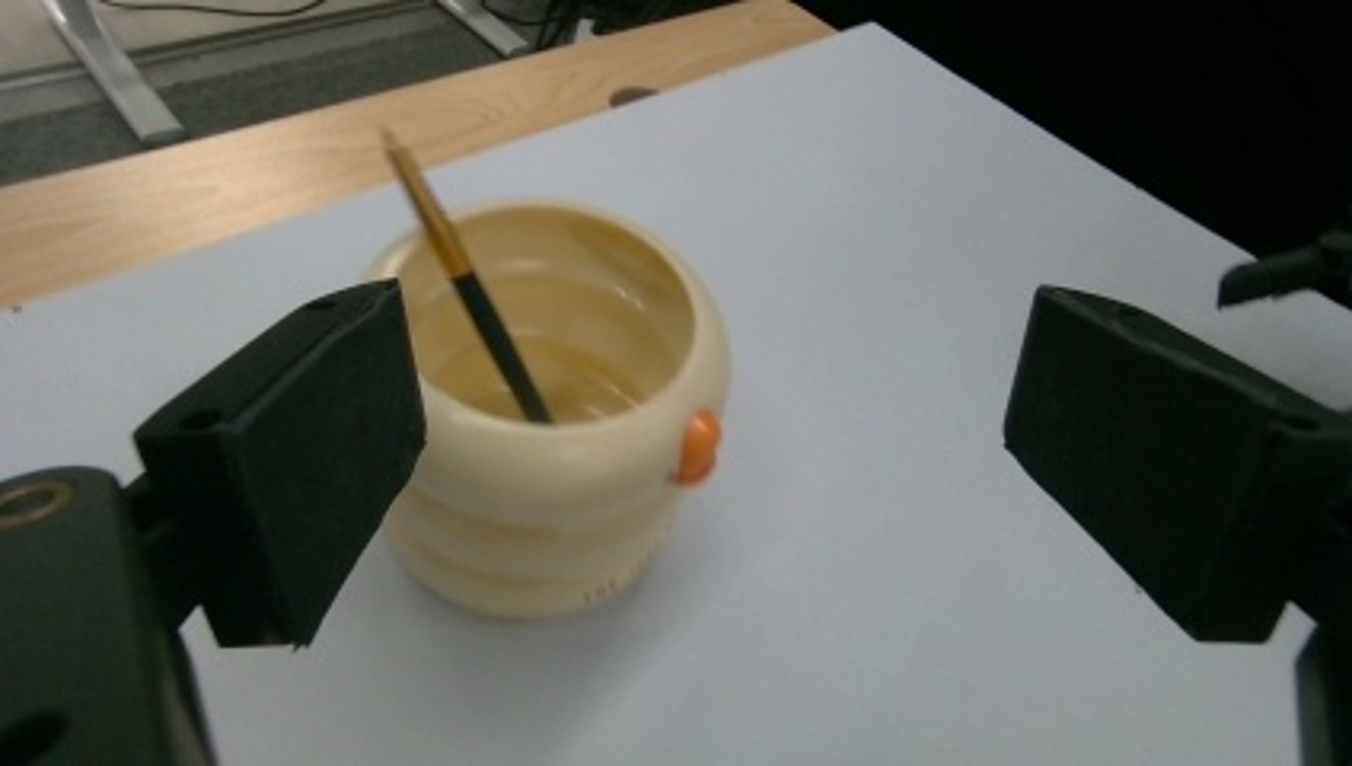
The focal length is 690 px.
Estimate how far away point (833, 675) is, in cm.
23.7
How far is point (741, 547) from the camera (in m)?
0.259
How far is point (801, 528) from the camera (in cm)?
27.0
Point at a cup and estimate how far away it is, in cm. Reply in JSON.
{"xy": [534, 515], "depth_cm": 16.3}
